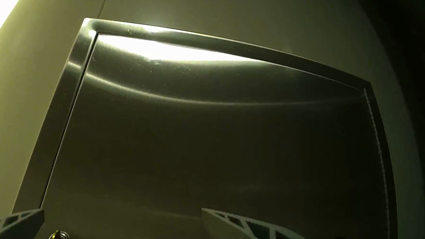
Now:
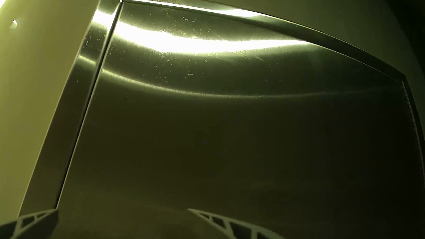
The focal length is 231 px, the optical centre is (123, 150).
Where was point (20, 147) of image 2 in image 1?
[12, 159]
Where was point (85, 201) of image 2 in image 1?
[63, 201]
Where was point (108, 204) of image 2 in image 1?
[81, 203]
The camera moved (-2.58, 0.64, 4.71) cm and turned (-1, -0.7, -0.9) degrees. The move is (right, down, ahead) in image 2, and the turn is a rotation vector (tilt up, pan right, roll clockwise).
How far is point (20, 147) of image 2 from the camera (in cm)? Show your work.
Same point in image 1: (12, 159)
Lens distortion: small
Corrected for the turn = (12, 159) rotated by (1, 0.7, 0.9) degrees = (15, 153)
Parallax in y = 153 − 147 = 6 px, too small to triangulate
Estimated depth ≈ 18.6 cm
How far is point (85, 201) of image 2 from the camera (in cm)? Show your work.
Same point in image 1: (63, 201)
Lens distortion: small
Corrected for the turn = (63, 201) rotated by (1, 0.7, 0.9) degrees = (65, 196)
Parallax in x = 65 − 85 = -20 px
Pixels from centre = 65 − 123 = -58 px
Depth = (focal length × move right − pixels from centre × move ahead) / parallax = (231 × (-2.58) − (-58) × 4.71) / (-20) = (-595.98 − (-273.18)) / (-20) = -322.8 / (-20) = 16.1 cm
